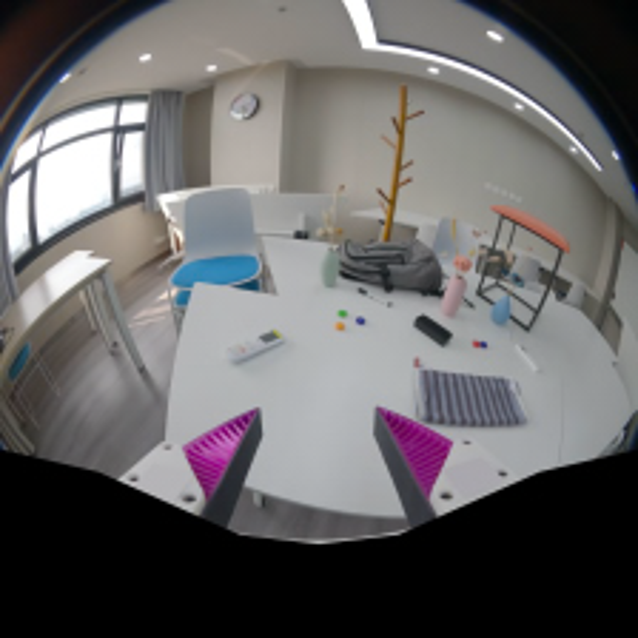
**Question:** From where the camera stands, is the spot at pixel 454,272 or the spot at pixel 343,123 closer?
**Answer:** spot at pixel 454,272

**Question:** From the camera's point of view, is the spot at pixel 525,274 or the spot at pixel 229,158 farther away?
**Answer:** spot at pixel 229,158

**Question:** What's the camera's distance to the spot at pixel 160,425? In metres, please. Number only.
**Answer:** 1.13

